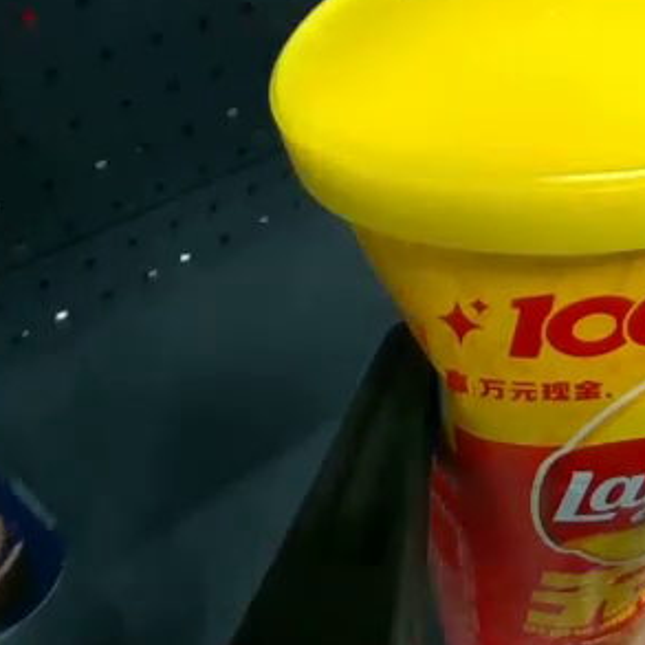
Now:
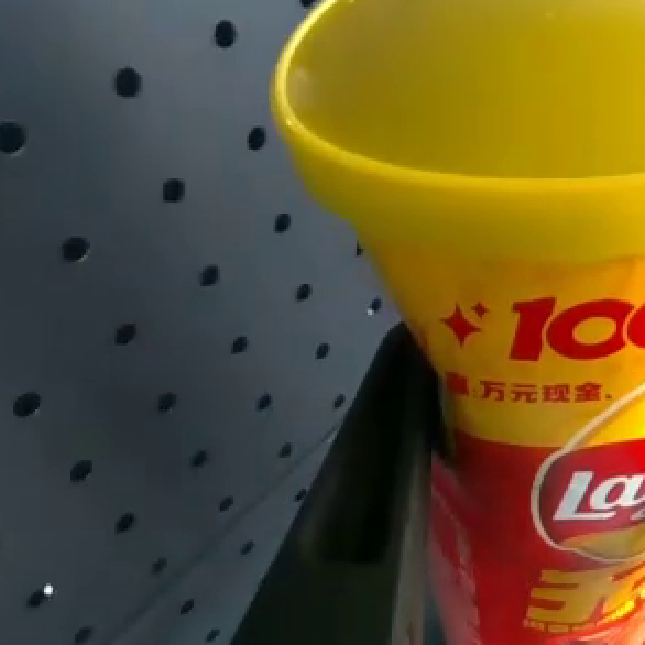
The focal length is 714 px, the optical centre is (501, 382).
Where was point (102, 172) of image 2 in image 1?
out of view
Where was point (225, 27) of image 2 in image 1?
out of view
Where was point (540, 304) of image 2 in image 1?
on the gripper
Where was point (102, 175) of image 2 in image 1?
out of view
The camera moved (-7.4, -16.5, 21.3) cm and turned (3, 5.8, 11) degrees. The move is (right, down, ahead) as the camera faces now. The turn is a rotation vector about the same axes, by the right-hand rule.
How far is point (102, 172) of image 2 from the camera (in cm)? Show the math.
Same point in image 1: out of view, so can't triangulate
Depth ~ 16.4 cm
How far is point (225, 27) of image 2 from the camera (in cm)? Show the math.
Same point in image 1: out of view, so can't triangulate
Depth ~ 17.6 cm
